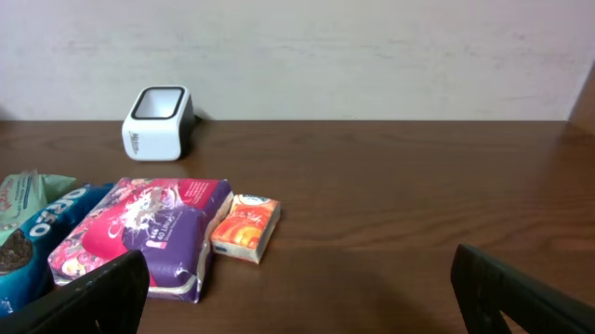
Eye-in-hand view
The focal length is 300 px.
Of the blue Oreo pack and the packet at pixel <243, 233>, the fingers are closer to the packet.
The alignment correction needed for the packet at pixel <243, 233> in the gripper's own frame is 2.0 inches to the left and 4.3 inches down.
